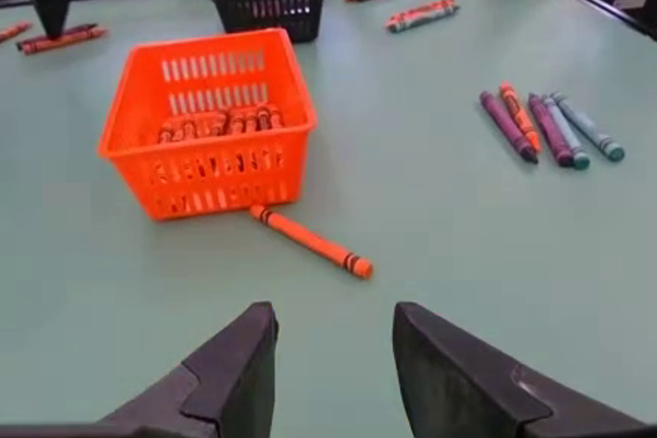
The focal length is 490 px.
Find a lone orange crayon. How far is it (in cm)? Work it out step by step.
Location: (314, 243)
Opposite edges: (249, 209), (373, 273)
Span in pixels = sqrt((373 - 249)**2 + (273 - 209)**2) = 140 px
Physical span ~ 9.2 cm
Depth = focal length * physical span / span in pixels = 490 * 9.2 / 140 = 32.2 cm
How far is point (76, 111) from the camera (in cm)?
49.6
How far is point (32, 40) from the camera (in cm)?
60.3
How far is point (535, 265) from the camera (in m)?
0.303
